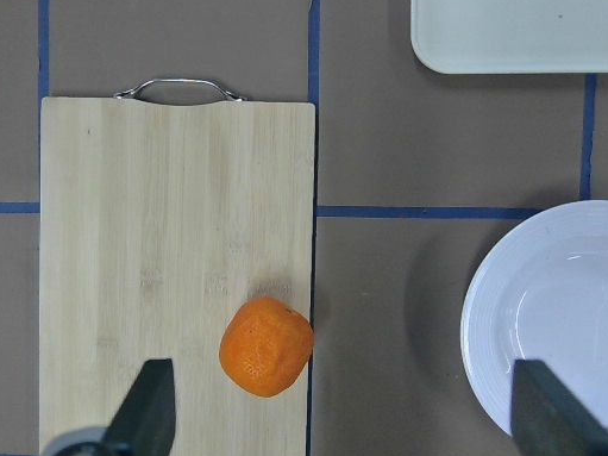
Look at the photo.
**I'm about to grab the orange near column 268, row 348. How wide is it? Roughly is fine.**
Roughly 7 centimeters.

